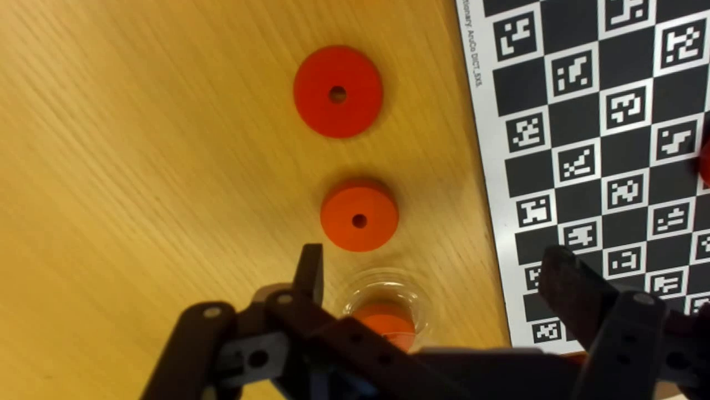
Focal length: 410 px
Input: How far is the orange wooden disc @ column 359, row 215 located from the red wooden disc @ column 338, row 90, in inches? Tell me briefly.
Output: approx 2 inches
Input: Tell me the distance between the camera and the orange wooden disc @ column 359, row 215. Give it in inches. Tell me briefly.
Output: Around 8 inches.
